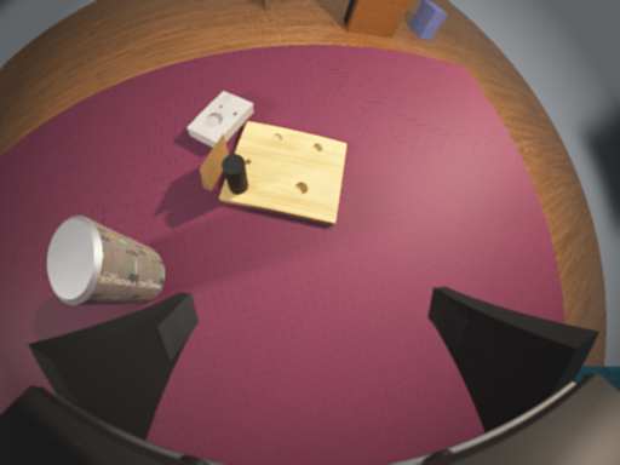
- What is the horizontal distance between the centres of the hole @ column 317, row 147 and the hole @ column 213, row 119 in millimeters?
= 138
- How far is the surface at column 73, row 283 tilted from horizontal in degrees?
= 0
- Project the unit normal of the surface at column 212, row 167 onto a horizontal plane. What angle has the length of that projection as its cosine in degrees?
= 0
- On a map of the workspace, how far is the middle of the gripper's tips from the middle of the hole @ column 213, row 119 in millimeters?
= 236
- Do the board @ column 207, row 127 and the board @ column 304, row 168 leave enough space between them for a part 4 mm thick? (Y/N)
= Y.
